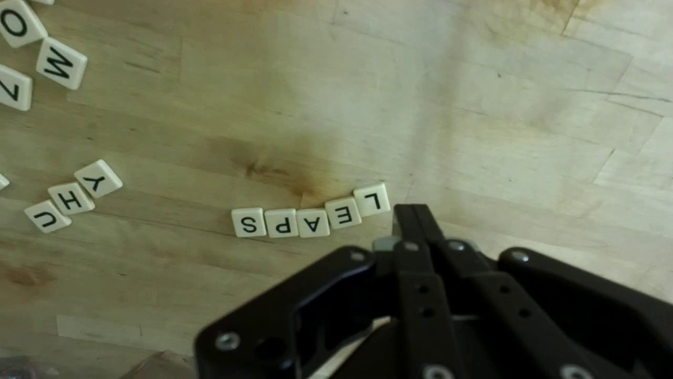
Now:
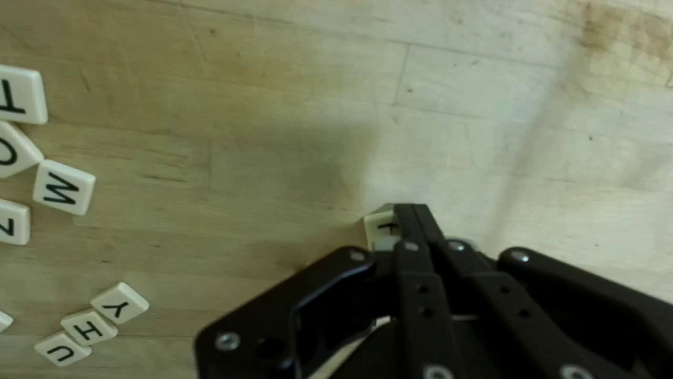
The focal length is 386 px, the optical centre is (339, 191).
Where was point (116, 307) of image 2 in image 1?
[95, 181]
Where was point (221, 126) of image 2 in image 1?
[190, 25]
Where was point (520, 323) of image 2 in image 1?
on the gripper
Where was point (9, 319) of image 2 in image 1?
[6, 181]
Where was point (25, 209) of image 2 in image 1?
[29, 79]
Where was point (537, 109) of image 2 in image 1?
[452, 42]
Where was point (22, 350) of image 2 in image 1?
[13, 214]
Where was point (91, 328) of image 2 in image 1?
[72, 198]
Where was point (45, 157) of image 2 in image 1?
[49, 34]
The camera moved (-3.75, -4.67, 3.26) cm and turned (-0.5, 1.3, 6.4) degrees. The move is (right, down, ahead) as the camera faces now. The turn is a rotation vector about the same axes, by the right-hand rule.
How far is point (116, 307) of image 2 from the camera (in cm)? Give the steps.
Same point in image 1: (95, 181)
Lens distortion: small
Without the rotation = (95, 181) rotated by (0.5, -1.3, -6.4) degrees = (83, 206)
Parallax in y = 206 - 307 = -101 px
Pixels from centre = 206 - 191 = 15 px
Depth = (focal length * move down - pixels from centre * move ahead) / parallax = (386 * (-4.67) - 15 * 3.26) / (-101) = (-1802.62 - 48.9) / (-101) = -1851.52 / (-101) = 18.3 cm
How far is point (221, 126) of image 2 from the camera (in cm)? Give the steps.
Same point in image 1: (190, 25)
Lens distortion: small
Without the rotation = (190, 25) rotated by (0.5, -1.3, -6.4) degrees = (161, 38)
Parallax in y = 38 - 126 = -88 px
Pixels from centre = 38 - 191 = -153 px
Depth = (focal length * move down - pixels from centre * move ahead) / parallax = (386 * (-4.67) - (-153) * 3.26) / (-88) = (-1802.62 - (-498.78)) / (-88) = -1303.84 / (-88) = 14.8 cm
